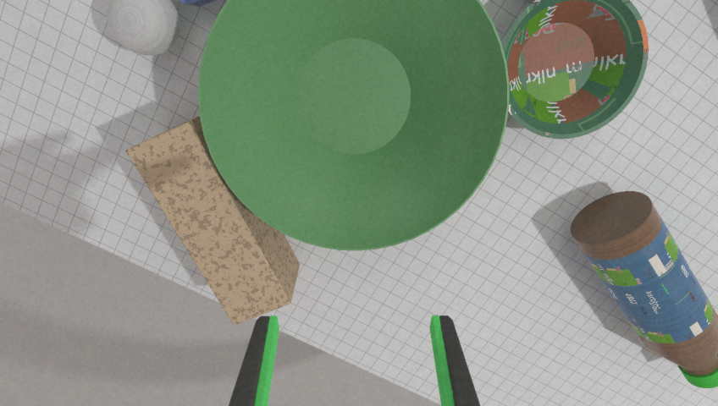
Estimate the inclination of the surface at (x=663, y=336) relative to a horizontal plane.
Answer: 38°
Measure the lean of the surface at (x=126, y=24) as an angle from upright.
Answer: 80°
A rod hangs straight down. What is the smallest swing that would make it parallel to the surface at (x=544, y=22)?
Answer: 39°
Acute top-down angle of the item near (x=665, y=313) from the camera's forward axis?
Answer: 35°
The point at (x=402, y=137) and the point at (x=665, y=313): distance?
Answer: 21.7 centimeters
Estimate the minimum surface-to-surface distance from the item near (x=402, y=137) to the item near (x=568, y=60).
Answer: 2.3 centimeters
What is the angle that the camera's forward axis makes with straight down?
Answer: 20°
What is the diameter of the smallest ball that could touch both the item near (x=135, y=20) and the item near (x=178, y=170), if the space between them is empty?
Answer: 4.3 centimeters
